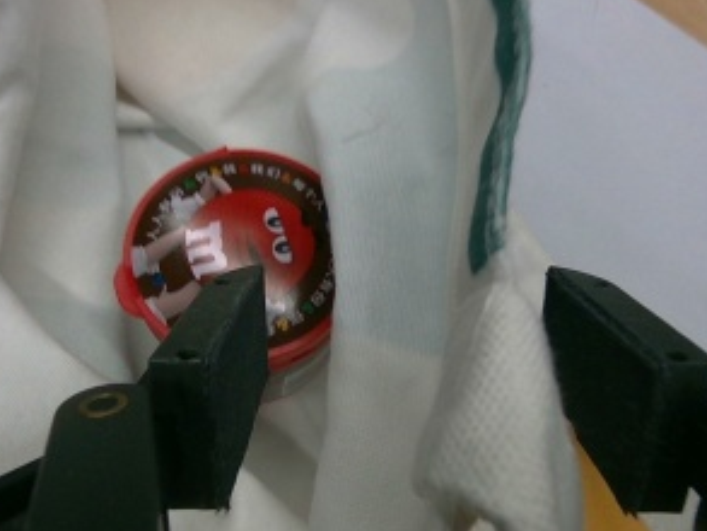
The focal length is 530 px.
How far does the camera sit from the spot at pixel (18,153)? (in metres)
The distance between the lens and the spot at pixel (18,153) is 0.177 metres.
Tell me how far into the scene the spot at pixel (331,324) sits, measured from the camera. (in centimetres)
The distance from the camera to the spot at pixel (331,324) is 13.9 centimetres.
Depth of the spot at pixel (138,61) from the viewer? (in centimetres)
The distance from the camera to the spot at pixel (138,61) is 20.5 centimetres.
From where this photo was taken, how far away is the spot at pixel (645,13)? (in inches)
The spot at pixel (645,13) lies at roughly 13.0 inches from the camera.
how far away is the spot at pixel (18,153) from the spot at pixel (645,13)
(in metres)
Between the spot at pixel (645,13) and the spot at pixel (18,153), the distance is 0.358 metres.
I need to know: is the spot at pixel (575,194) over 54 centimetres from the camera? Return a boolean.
false
